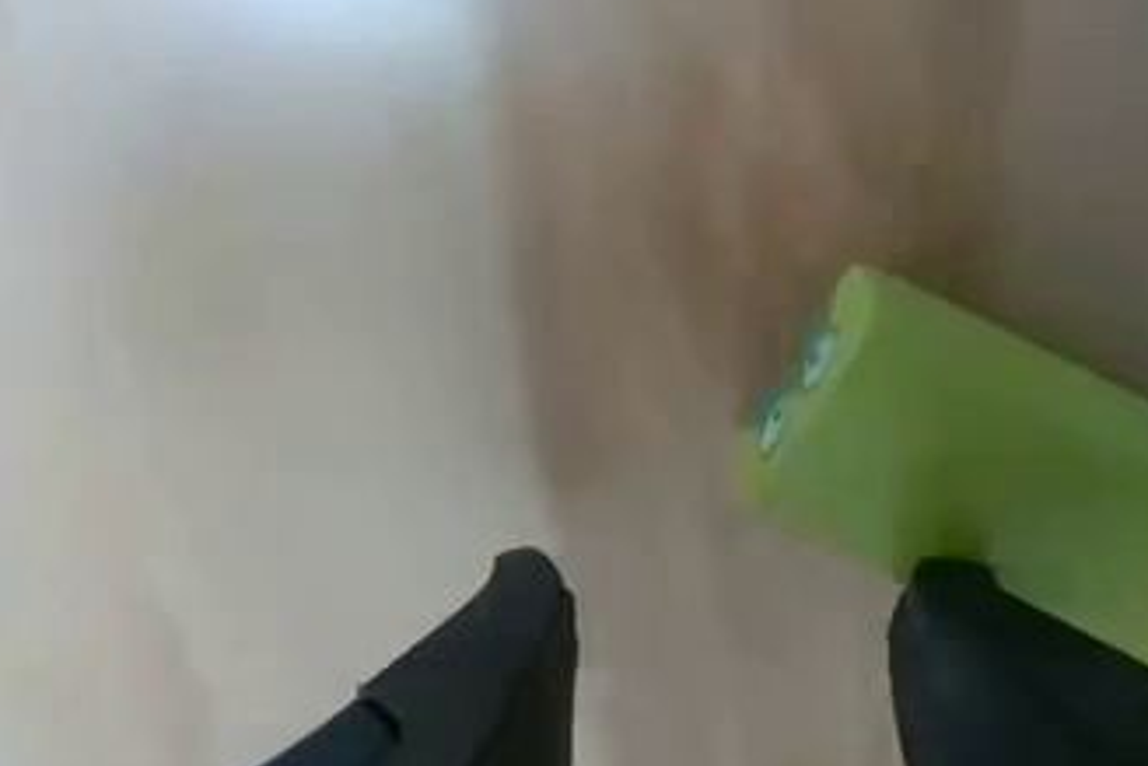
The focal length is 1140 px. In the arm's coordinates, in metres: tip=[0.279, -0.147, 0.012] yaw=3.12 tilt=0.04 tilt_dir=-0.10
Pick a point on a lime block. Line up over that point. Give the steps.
Lime block: at (1139, 515)
Spot straight below the gripper: (724, 563)
Gap right in the image: about 0.036 m
Gap up in the image: about 0.013 m
Image right, in the arm's axes = (cos(yaw), sin(yaw)) = (cos(3.12), sin(3.12)) = (-1.000, 0.022)
Image up, in the arm's axes = (-sin(yaw), cos(yaw)) = (-0.022, -1.000)
Move = gap right * image right + gap up * image up = 0.036 * (-1.000, 0.022) + 0.013 * (-0.022, -1.000) = (-0.036, -0.012) m
New position = tip + move = (0.279, -0.147) + (-0.036, -0.012) = (0.243, -0.159) m
Distance to move = sqrt((-0.036)^2 + (-0.012)^2) = 0.038 m
Lined up to begin with (within 0.02 m)? 0.038 >= 0.02, so no
